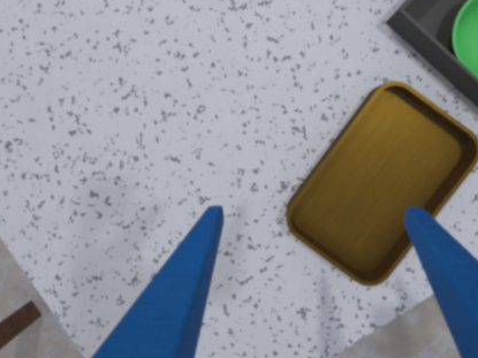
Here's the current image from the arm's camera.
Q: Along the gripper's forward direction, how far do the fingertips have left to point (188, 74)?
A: 22.8 cm
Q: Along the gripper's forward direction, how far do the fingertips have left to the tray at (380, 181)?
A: 18.2 cm
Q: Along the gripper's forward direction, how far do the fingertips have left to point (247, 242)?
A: 16.0 cm
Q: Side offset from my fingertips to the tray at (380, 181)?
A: Right: 8.5 cm
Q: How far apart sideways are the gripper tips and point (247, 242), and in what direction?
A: Left: 4.6 cm
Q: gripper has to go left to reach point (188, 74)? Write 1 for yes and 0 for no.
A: 1
